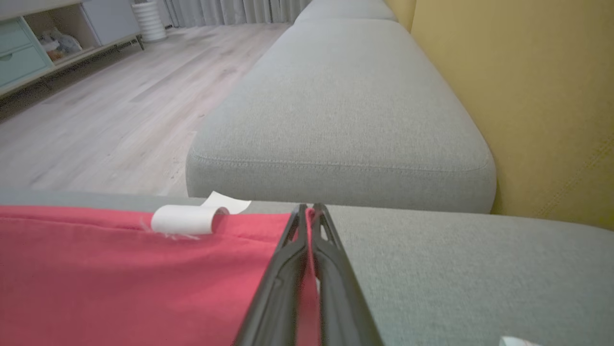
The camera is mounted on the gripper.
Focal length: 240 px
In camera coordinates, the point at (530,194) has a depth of 34.7cm.
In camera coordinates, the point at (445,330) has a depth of 16.4cm.
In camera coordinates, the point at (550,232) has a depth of 24.2cm.
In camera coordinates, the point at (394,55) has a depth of 65.1cm.
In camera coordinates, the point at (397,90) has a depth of 48.4cm.
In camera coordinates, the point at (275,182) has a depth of 39.2cm.
